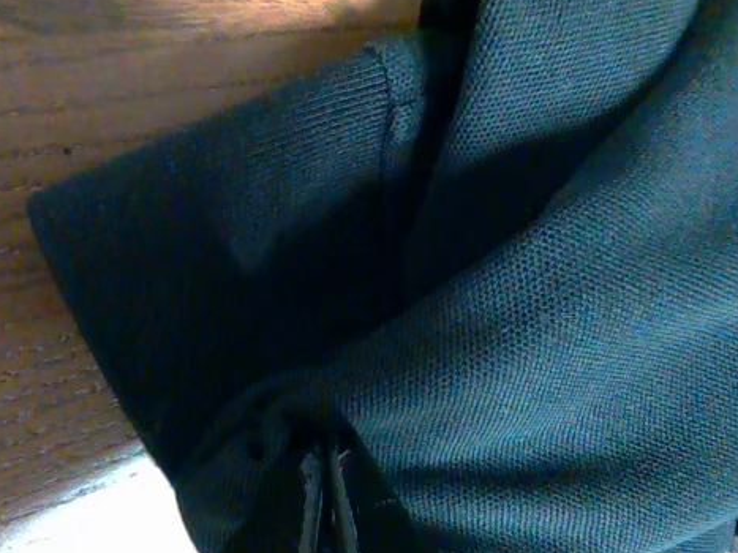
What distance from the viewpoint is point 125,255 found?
80 millimetres

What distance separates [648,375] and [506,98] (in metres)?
0.06

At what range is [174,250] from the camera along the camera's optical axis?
0.09 m

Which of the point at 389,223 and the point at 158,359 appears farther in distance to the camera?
the point at 389,223

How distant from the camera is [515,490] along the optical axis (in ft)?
0.32

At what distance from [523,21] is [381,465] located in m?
0.09

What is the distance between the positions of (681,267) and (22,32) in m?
0.12

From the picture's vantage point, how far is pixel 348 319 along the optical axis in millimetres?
106

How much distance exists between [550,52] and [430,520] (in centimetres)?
9.3

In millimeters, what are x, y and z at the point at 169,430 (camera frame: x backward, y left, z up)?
(-87, 35, -27)

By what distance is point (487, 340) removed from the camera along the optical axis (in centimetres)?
9.2

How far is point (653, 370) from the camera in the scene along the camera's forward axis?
0.342ft

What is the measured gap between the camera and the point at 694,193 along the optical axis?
0.360ft

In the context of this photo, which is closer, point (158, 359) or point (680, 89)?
point (158, 359)

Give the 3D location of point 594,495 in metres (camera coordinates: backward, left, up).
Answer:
(-0.103, -0.044, -0.043)

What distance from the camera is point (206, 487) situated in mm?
84

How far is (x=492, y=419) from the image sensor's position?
94 mm

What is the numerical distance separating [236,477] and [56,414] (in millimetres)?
33

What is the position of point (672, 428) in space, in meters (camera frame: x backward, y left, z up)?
(-0.106, -0.060, -0.030)

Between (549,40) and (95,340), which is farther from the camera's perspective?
(549,40)

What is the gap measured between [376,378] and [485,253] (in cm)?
3.6
